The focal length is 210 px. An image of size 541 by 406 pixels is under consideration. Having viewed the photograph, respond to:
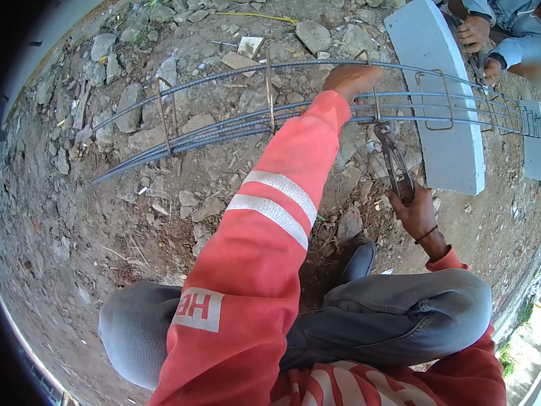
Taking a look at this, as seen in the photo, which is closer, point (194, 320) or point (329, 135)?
point (194, 320)

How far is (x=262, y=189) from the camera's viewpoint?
208 mm

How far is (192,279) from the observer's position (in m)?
0.182

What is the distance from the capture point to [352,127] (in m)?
0.497

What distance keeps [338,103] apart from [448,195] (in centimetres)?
69.2

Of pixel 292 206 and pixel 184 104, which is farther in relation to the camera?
pixel 184 104

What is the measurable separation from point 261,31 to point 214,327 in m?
0.631

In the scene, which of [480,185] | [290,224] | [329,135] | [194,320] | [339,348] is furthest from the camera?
[480,185]

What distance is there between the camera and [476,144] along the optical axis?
1.053 ft

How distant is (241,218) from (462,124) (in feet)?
1.876

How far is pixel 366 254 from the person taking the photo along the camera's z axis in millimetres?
505

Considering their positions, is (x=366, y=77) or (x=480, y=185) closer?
(x=366, y=77)

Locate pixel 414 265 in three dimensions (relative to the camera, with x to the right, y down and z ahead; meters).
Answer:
(0.525, 0.237, 0.608)

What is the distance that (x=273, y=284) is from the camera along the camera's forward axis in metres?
0.179

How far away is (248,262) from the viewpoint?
0.174 meters

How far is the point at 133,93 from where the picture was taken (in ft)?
1.304

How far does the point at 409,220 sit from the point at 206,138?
1.263ft

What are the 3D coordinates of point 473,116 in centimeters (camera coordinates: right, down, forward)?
(51.1, -23.5, 30.3)

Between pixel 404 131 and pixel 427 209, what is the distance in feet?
1.130

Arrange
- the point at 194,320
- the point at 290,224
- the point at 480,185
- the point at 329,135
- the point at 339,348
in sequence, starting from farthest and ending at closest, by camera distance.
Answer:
the point at 480,185, the point at 339,348, the point at 329,135, the point at 290,224, the point at 194,320

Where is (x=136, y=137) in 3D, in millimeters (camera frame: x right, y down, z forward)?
(-363, -171, 450)

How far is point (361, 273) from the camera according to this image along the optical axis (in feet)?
1.736

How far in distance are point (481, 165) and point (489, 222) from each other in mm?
733
